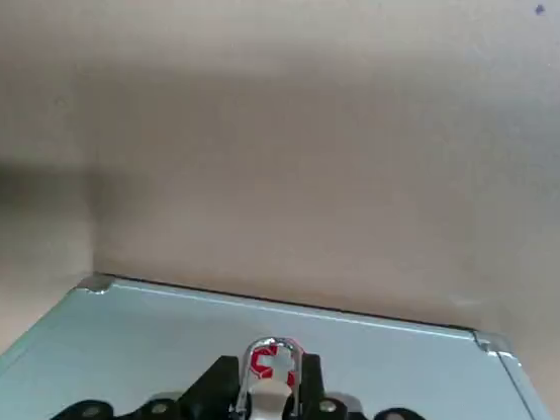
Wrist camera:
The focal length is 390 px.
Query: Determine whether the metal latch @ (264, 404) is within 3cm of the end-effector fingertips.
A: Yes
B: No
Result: A: Yes
